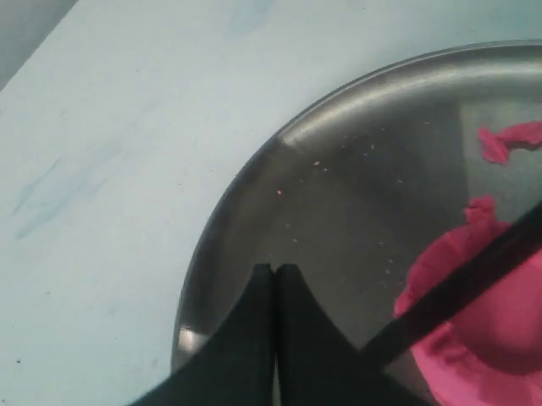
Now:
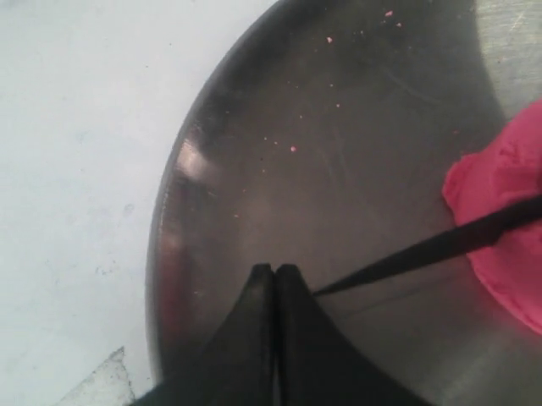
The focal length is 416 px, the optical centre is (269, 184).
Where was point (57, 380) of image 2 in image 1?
out of view
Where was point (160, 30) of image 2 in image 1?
[158, 208]
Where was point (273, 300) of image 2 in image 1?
on the gripper
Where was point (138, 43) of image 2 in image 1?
[143, 222]
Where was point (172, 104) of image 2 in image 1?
[174, 264]
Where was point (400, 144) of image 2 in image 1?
[343, 257]
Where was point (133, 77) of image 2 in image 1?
[143, 250]
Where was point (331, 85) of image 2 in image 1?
[285, 223]
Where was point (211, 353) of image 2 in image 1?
on the gripper
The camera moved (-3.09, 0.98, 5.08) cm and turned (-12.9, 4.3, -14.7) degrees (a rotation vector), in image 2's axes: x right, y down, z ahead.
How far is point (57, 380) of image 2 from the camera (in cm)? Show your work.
Same point in image 1: out of view, so can't triangulate
Estimated depth ≈ 13.9 cm
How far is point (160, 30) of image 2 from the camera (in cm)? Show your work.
Same point in image 1: (158, 208)
Lens distortion: small
Without the rotation = (158, 208) rotated by (12.9, -4.3, 14.7) degrees = (131, 79)
Disparity in y = 79 − 30 = 49 px
Pixels from centre = 79 − 184 = -105 px
Depth = (focal length × move down − pixels from centre × move ahead) / disparity = (416 × 0.98 − (-105) × 5.08) / 49 = (407.68 − (-533.4)) / 49 = 941.08 / 49 = 19.2 cm
